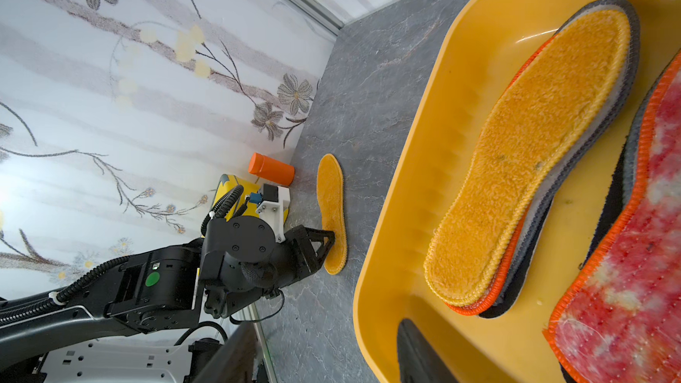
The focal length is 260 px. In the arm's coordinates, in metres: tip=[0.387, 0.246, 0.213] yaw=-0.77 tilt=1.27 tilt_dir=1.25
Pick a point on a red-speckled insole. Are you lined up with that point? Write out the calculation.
Red-speckled insole: pixel (614, 335)
Spot straight below the gripper: (545, 355)
Gap right in the picture ≈ 0.046 m
Gap up in the picture ≈ 0.007 m
Picture right, in the arm's axes = (cos(yaw), sin(yaw)) = (cos(-0.77), sin(-0.77)) = (0.718, -0.696)
Picture up, in the arm's axes = (-sin(yaw), cos(yaw)) = (0.696, 0.718)
Move = gap right × picture right + gap up × picture up = 0.046 × (0.718, -0.696) + 0.007 × (0.696, 0.718) = (0.038, -0.027) m
Target = tip + move = (0.387, 0.246) + (0.038, -0.027) = (0.425, 0.219) m
Distance to move = √(0.038² + (-0.027)²) = 0.047 m
Lined up (within 0.02 m)? 0.047 ≥ 0.02, so no
